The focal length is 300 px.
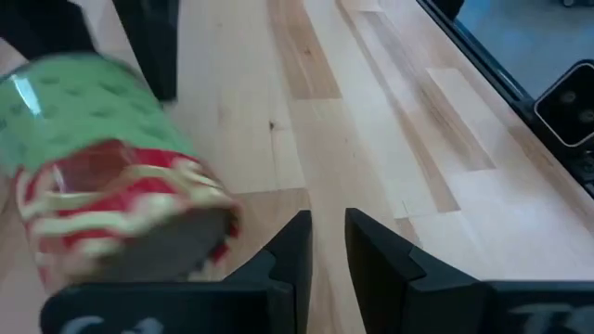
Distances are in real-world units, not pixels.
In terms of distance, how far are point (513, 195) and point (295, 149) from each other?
14.1 centimetres

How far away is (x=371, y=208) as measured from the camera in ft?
0.552

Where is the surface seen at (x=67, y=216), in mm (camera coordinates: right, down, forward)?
(-62, 12, 79)

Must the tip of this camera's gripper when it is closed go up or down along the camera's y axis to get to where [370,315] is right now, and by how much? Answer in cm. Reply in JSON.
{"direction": "down", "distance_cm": 2.0}

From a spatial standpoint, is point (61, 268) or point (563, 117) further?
point (563, 117)

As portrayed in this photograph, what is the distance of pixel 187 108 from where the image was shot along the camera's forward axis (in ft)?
0.641

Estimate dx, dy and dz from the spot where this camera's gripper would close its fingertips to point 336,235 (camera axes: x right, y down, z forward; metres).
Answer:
(0.009, 0.014, 0.046)

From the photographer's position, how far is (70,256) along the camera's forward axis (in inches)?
2.95

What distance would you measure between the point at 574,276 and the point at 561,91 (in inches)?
4.98

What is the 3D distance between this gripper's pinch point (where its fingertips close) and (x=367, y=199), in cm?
6.8

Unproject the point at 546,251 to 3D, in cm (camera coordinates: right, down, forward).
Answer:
(13.8, 4.6, 16.6)

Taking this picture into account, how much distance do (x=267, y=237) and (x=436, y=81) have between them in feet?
0.664

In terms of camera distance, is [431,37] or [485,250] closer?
[485,250]

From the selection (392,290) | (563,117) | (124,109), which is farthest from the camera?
(563,117)

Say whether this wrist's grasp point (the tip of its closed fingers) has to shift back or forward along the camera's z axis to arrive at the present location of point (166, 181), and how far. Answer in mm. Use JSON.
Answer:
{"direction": "back", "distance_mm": 23}

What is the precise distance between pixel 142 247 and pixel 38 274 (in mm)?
81

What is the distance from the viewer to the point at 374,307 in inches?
3.00

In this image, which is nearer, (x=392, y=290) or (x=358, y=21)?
(x=392, y=290)

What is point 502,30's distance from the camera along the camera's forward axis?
2.469 meters

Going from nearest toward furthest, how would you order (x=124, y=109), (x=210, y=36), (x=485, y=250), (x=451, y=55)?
1. (x=124, y=109)
2. (x=485, y=250)
3. (x=210, y=36)
4. (x=451, y=55)

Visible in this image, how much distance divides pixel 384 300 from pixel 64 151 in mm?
97

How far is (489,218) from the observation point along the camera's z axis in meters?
0.175

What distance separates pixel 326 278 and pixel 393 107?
14.2 centimetres

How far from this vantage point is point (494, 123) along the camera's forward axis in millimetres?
230

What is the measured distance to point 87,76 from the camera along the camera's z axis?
0.346ft

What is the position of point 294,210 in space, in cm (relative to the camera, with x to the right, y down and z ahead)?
(-0.3, 2.1, 16.1)

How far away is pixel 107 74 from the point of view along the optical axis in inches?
4.27
